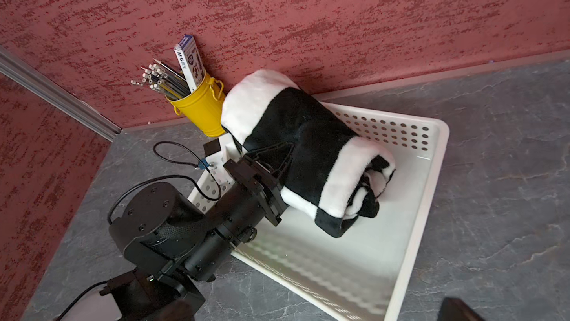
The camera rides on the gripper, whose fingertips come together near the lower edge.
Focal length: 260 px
<question>From the wrist camera, does the cloth @ (338,175) show up left or right of the gripper?</question>
<answer>right</answer>
<question>How far is it, along the gripper's heading, from the fingertips to the white perforated basket @ (349,273) in cm?</question>
<answer>21cm</answer>
<question>Please estimate how far the cloth @ (338,175) lies ahead of the gripper tips along its pointing axis. Use cm.</question>
<answer>21cm</answer>
<question>Does the white perforated basket @ (349,273) appear on the left or right relative to the tool tip?</question>
<answer>right</answer>
